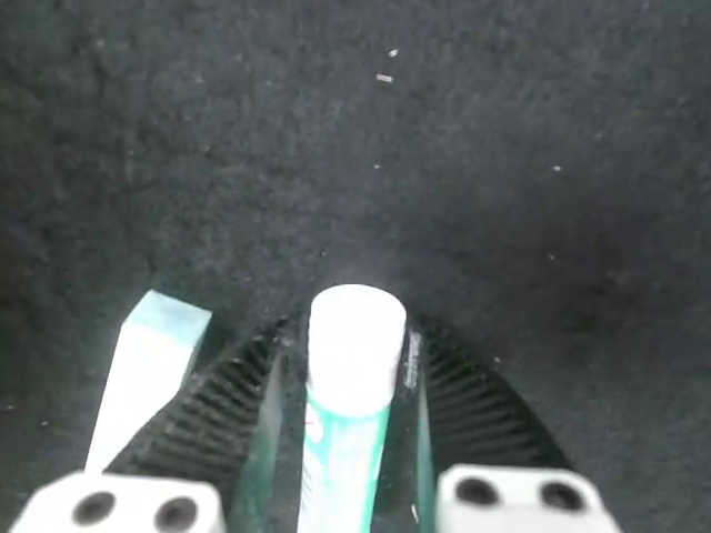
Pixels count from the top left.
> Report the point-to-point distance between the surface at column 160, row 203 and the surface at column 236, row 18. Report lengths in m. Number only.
0.042
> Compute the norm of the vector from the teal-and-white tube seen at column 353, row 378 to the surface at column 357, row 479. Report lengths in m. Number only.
0.035
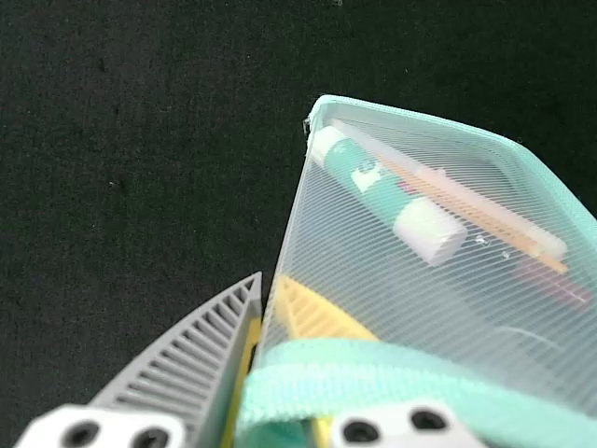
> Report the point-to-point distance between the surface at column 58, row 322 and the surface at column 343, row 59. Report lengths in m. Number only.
0.228
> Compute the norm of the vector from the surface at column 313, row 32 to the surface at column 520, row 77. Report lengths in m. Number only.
0.126
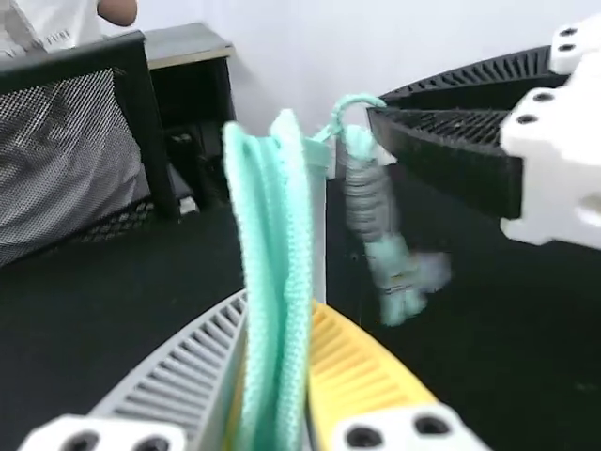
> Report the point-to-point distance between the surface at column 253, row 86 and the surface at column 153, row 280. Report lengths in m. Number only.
1.493
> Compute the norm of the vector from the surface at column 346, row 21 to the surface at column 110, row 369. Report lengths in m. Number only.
1.170
